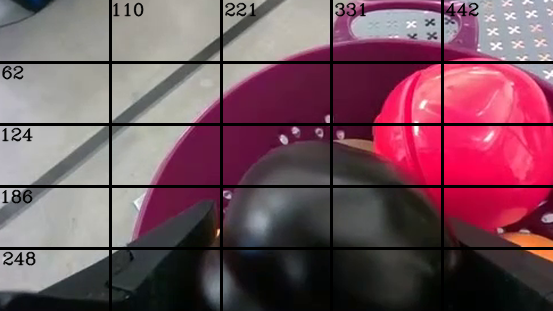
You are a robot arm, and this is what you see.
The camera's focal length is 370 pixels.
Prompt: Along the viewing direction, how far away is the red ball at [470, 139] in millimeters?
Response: 97

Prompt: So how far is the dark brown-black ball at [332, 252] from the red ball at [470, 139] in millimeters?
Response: 58

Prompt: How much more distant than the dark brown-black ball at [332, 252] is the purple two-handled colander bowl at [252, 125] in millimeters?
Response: 89

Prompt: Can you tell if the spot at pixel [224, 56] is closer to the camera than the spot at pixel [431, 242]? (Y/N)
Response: N

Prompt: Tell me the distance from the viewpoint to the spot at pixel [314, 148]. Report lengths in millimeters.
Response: 80

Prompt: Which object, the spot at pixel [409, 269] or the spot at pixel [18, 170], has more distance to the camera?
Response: spot at pixel [18, 170]

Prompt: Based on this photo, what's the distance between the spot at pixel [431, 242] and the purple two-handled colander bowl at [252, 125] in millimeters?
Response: 95

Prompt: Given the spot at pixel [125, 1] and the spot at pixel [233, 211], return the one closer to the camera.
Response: spot at pixel [233, 211]

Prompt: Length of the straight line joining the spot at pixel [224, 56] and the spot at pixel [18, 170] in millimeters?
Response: 1063

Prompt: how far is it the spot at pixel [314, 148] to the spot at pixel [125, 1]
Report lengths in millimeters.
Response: 2338

